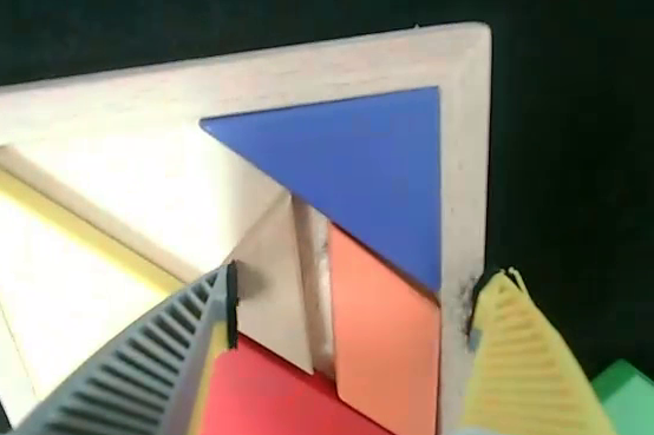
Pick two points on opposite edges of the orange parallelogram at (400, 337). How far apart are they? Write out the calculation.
Actual span ≈ 2.5 cm
Edge pixels: (333, 341), (439, 336)
Span in the image = √((439 − 333)² + (341 − 336)²) = 106 px
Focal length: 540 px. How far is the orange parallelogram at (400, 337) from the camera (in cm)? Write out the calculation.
Depth = focal length × actual span / span in the image = 540 × 2.5 / 106 = 12.7 cm
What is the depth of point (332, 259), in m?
0.121
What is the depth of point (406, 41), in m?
0.102
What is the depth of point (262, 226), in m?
0.121
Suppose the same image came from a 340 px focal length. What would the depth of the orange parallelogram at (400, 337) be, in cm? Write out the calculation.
Depth = focal length × actual span / span in the image = 340 × 2.5 / 106 = 8.0 cm
